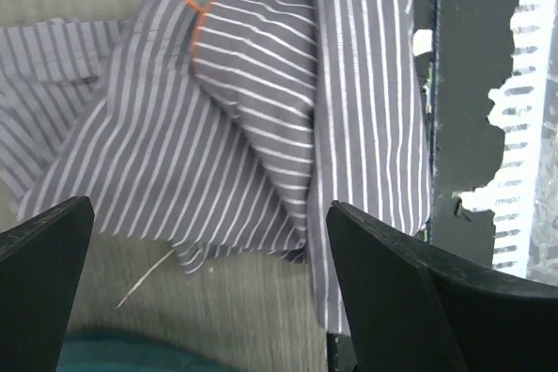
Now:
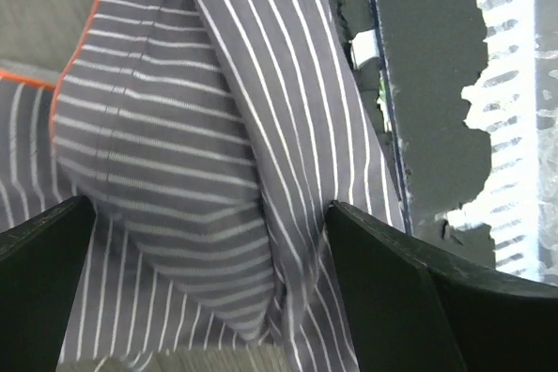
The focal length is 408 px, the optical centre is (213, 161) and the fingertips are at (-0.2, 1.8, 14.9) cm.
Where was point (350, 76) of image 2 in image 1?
[408, 64]
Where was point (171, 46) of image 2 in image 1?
out of view
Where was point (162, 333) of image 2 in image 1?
[230, 227]
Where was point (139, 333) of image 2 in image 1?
[213, 222]
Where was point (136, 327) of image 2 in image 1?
[213, 216]
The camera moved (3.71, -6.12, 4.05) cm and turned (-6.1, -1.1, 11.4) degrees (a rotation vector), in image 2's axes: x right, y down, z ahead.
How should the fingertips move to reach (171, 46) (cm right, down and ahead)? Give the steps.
Match in image 1: out of view, so can't triangulate
Depth ~ 13.1 cm
Right of the camera = (x - centre x) * depth / focal length = (171 - 213) * 13.1 / 408 = -1.3 cm
Down from the camera = (y - centre y) * depth / focal length = (46 - 161) * 13.1 / 408 = -3.7 cm
Offset = (right, down, depth) - fingertips = (-1.3, -3.7, 13.1) - (-0.2, 1.8, 14.9) = (-1.1, -5.5, -1.8) cm
Would the fingertips close on that exact spot? no
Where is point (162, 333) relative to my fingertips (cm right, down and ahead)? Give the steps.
Match in image 1: (230, 227)
Lens distortion: small
Corrected for the turn = (230, 227) rotated by (6.1, 1.1, -11.4) degrees = (246, 178)
Disparity in y = 178 - 333 = -155 px
Pixels from centre = 178 - 161 = 17 px
Depth = (focal length * move down - pixels from centre * move ahead) / disparity = (408 * (-6.12) - 17 * 4.05) / (-155) = (-2496.96 - 68.85) / (-155) = -2565.81 / (-155) = 16.6 cm
Right of the camera = (x - centre x) * depth / focal length = (162 - 213) * 16.6 / 408 = -2.1 cm
Down from the camera = (y - centre y) * depth / focal length = (333 - 161) * 16.6 / 408 = 7.0 cm
Offset = (right, down, depth) - fingertips = (-2.1, 7.0, 16.6) - (-0.2, 1.8, 14.9) = (-1.9, 5.2, 1.7) cm
Would the fingertips close on that exact spot? no
